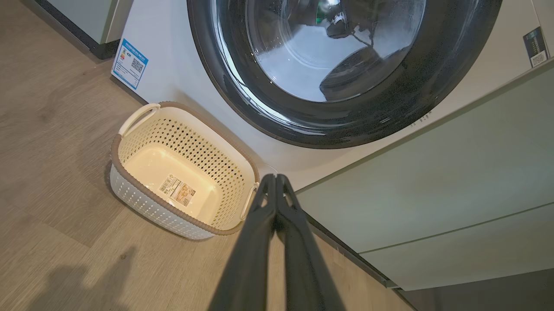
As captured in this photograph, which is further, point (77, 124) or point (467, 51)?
point (77, 124)

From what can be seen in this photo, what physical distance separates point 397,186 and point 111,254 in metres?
0.662

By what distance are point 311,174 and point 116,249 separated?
0.470 m

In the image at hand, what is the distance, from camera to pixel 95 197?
41.1 centimetres

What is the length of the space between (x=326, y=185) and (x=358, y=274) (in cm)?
55.9

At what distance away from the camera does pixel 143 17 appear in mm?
417

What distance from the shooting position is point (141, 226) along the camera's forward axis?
0.443 m

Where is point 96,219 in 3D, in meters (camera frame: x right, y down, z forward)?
(-0.347, 0.131, 0.395)

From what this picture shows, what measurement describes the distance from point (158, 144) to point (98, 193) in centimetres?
17.0

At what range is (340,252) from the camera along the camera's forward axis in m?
0.889

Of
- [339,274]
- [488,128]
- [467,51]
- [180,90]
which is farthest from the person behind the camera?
[339,274]

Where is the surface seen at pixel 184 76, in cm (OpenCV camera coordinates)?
(-21.2, -17.4, 48.4)

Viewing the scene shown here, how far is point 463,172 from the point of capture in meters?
0.480

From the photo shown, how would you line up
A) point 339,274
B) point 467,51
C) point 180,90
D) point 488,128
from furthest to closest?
1. point 339,274
2. point 180,90
3. point 488,128
4. point 467,51

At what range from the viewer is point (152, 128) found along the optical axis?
0.488 metres

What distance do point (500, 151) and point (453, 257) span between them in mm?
496

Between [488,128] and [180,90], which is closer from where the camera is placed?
[488,128]

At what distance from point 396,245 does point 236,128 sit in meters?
0.694

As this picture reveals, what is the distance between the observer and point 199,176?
588 millimetres

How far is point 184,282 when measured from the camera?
446 mm

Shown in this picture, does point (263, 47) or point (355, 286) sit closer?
point (263, 47)

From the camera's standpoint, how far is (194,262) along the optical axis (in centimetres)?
48.0

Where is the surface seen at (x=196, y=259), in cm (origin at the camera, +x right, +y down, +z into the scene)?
(-18.5, 25.1, 48.6)
